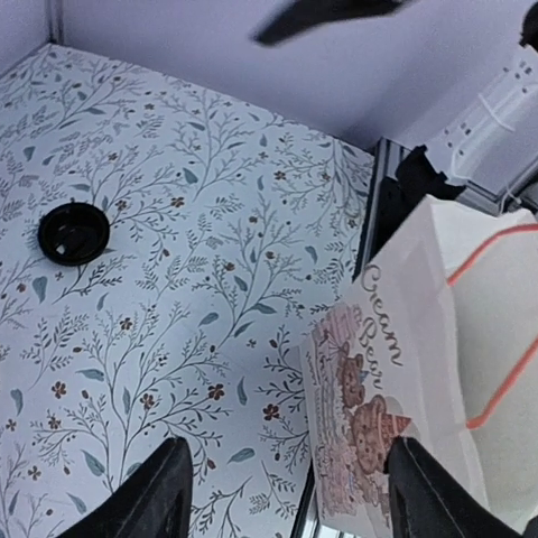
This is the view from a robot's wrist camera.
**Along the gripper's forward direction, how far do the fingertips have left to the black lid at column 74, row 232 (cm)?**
Estimated 33.0 cm.

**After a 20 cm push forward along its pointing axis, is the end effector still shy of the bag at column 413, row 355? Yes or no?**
no

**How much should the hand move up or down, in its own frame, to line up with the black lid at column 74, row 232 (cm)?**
Move the gripper 5.8 cm down.

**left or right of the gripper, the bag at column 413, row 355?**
My answer: right.

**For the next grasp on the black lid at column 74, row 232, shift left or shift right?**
From what I can see, left.

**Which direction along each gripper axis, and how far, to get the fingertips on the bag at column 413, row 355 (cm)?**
You'd move 7.4 cm right, 5.7 cm down and 11.1 cm forward.

